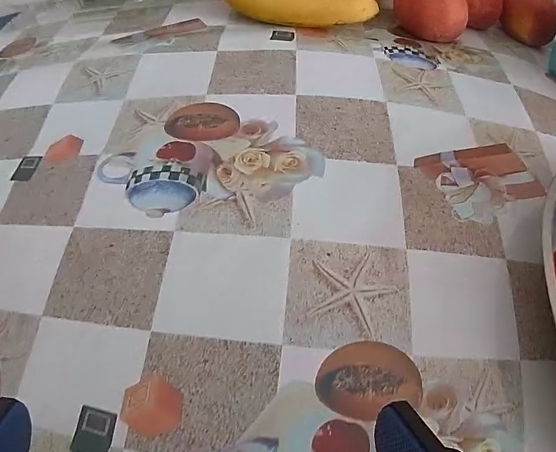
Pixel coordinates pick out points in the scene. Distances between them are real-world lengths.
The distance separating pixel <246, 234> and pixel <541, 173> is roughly 22.5 centimetres.
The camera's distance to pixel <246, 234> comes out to 23.2 centimetres.
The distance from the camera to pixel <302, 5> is 34.2 centimetres.
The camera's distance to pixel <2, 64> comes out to 36.2 centimetres.
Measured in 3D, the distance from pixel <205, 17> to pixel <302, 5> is 10.3 centimetres.
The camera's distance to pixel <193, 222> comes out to 23.7 centimetres.
